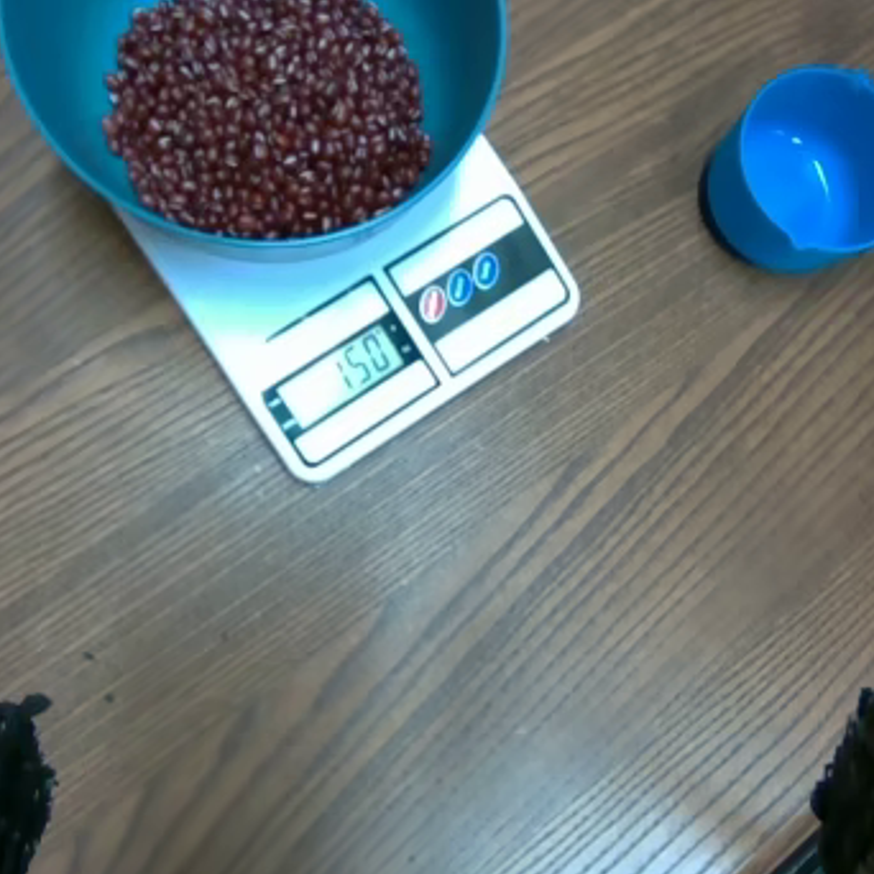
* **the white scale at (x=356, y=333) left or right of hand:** left
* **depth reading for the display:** 35.3 cm
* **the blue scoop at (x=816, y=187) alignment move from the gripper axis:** right: 18.1 cm / up: 1.3 cm
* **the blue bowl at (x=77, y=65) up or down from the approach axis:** up
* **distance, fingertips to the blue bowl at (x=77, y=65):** 31.1 cm
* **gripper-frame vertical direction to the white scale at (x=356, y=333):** down
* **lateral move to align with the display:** left: 5.0 cm
